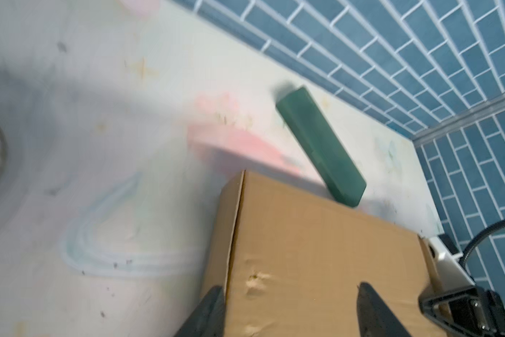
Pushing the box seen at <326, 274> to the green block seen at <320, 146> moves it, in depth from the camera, farther
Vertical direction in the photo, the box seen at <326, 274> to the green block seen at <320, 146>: up.
